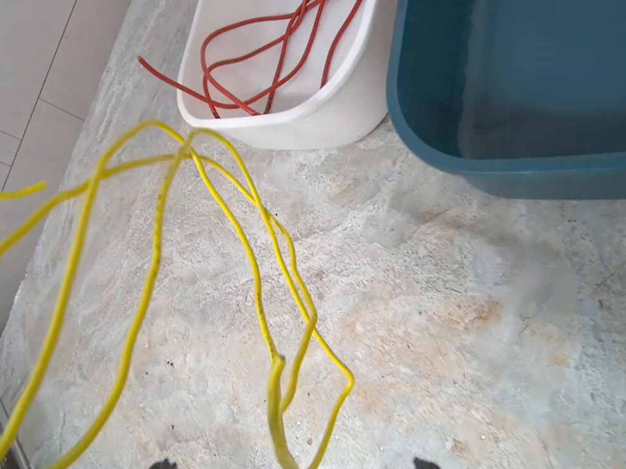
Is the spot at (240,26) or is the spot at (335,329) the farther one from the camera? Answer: spot at (240,26)
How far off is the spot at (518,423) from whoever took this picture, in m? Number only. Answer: 0.192
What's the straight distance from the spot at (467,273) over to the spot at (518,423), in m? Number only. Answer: 0.068
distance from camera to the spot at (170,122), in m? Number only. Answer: 0.430
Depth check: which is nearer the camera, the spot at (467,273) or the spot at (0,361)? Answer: spot at (467,273)
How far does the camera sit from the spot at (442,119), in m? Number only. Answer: 0.224
